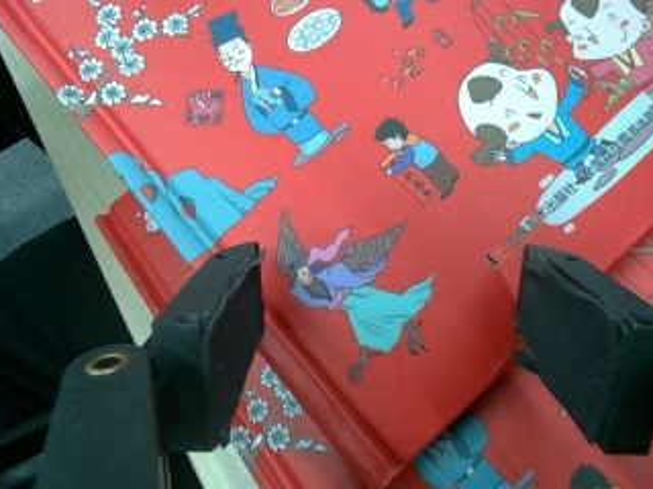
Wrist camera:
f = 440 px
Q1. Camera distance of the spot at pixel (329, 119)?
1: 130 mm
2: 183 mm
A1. 1: 130 mm

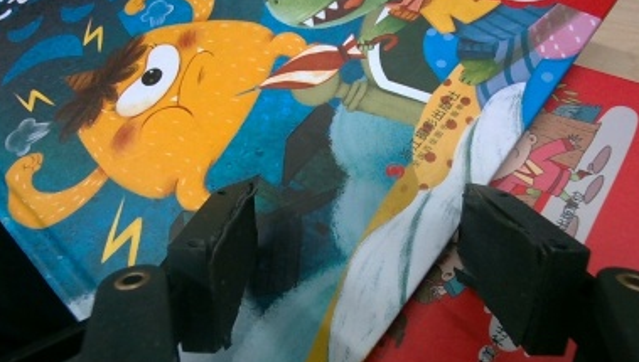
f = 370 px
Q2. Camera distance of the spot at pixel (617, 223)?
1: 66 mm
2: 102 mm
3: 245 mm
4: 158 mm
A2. 2: 102 mm

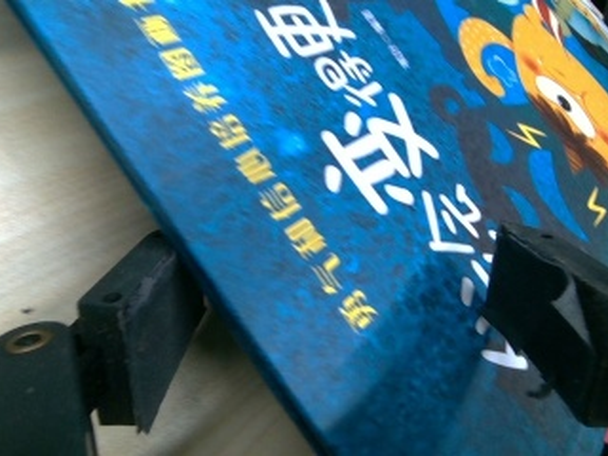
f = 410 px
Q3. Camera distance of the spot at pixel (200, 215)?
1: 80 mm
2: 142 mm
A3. 1: 80 mm

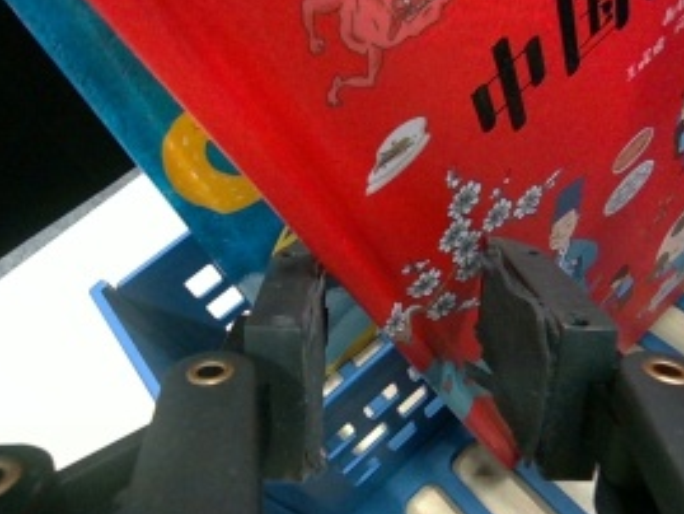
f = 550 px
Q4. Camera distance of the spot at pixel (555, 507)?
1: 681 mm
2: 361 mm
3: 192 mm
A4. 3: 192 mm

